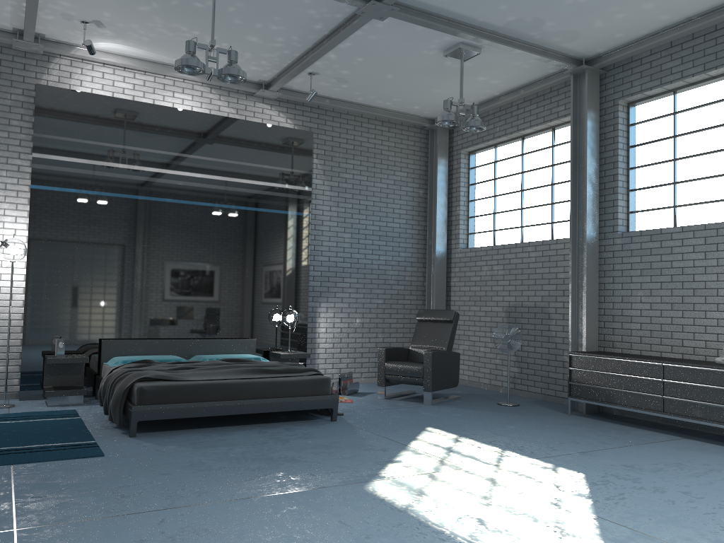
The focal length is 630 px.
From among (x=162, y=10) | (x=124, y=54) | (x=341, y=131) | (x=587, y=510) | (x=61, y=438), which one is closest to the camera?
(x=587, y=510)

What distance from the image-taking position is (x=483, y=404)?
7351 mm

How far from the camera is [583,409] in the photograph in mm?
6902

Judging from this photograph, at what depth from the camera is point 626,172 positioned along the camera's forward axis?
23.2 ft

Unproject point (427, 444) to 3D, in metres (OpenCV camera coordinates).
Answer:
(0.54, 1.42, 5.16)

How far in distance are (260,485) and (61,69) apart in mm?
5716

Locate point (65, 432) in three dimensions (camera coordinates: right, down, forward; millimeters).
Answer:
(-2472, 1341, 5225)

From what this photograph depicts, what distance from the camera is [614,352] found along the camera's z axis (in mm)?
6877

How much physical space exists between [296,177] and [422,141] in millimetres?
2335

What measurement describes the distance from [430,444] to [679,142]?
4184 mm

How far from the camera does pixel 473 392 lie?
8.36 meters

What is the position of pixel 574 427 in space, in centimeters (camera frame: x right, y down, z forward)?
(206, 151, 608)

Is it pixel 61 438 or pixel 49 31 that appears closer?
pixel 61 438

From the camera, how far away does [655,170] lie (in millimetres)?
6832

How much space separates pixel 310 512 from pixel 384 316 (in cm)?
596

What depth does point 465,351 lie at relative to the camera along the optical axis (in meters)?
9.16

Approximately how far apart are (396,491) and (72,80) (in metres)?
6.12

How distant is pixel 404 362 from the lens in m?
7.46

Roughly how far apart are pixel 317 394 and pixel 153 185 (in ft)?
11.2

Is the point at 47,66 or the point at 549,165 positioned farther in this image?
the point at 549,165

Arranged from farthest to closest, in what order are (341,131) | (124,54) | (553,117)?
(341,131) → (553,117) → (124,54)

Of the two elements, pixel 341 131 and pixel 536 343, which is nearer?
pixel 536 343

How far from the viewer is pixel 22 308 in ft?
22.8
